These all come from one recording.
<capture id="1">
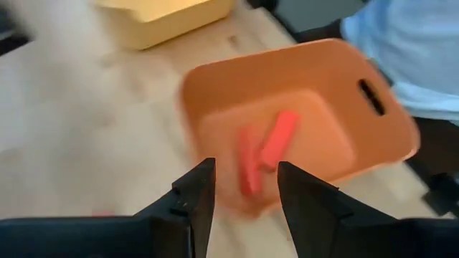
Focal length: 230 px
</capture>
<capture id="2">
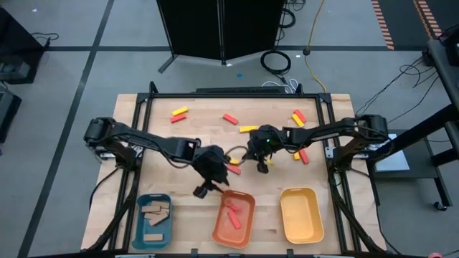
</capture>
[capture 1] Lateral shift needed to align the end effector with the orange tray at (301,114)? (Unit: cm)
7.9 centimeters right to line up with the orange tray at (301,114).
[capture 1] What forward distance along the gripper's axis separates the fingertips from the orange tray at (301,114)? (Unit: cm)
19.1 centimeters forward.
